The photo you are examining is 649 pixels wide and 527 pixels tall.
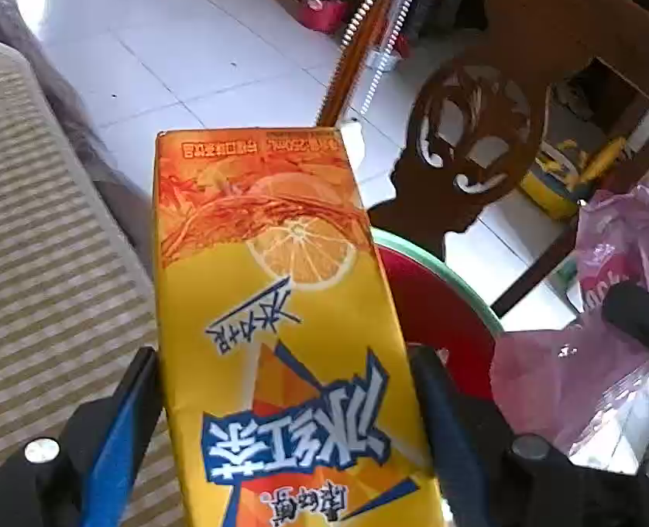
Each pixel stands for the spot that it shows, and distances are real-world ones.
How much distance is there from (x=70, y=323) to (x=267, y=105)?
5.186 feet

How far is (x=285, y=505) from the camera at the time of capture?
0.286 ft

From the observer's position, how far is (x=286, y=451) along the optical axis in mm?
93

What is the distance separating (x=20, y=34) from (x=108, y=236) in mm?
262

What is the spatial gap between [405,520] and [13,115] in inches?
12.99

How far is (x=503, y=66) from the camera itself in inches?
19.81

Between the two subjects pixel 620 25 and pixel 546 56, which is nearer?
pixel 620 25

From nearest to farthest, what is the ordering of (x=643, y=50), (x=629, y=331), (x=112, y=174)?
(x=629, y=331) < (x=112, y=174) < (x=643, y=50)

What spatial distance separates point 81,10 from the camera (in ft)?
5.735

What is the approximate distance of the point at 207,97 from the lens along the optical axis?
1595mm

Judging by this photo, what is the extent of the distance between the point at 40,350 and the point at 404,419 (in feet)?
0.572

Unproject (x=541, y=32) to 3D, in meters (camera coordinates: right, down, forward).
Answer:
(0.253, -0.256, 0.458)

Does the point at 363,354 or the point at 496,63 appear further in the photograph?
the point at 496,63

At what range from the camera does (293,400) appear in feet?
0.320

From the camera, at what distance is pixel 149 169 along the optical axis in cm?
130.6

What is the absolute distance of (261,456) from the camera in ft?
0.300

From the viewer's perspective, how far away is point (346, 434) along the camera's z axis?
9.6 cm

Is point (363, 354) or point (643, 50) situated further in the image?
point (643, 50)

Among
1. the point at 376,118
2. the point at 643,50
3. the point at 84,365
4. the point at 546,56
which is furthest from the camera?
the point at 376,118

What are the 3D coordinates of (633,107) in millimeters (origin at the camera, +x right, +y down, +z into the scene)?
(1355, -643, 1680)

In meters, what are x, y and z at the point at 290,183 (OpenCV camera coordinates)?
(-0.009, -0.021, 0.124)

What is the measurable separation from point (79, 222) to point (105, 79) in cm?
154.9

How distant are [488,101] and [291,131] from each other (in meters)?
0.479
